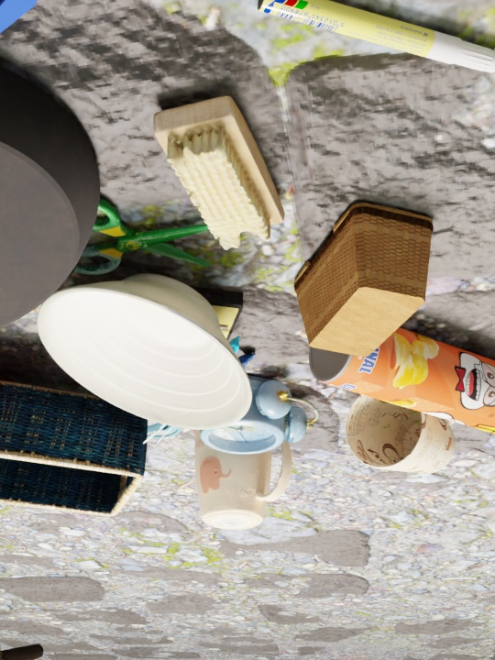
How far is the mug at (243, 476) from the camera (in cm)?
87.7
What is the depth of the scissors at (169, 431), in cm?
74.3
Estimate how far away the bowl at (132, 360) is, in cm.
65.4
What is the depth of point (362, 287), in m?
0.57
